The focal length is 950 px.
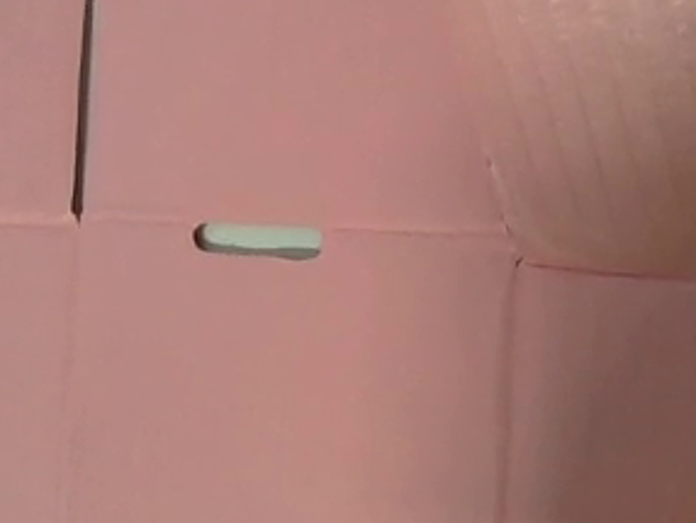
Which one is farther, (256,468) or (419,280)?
(256,468)

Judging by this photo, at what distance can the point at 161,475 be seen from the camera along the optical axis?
0.495 ft

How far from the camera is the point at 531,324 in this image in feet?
0.335

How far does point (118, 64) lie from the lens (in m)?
0.164

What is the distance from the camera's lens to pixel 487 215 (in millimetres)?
107

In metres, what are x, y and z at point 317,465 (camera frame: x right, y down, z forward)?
(-0.004, 0.026, 0.125)

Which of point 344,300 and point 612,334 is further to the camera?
point 344,300

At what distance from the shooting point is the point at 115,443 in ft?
0.526

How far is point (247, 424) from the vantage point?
136 mm

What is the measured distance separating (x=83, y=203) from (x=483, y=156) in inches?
3.40

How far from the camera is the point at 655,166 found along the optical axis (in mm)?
88

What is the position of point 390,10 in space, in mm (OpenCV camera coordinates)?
(5, -31, 118)

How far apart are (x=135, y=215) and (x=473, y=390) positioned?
0.239 ft

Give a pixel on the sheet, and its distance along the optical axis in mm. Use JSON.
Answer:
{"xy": [298, 400], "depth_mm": 129}

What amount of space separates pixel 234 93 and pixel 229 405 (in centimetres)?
4.4

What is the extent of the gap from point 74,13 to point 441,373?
0.102 metres

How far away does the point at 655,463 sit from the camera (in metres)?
0.091

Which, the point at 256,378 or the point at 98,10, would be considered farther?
the point at 98,10
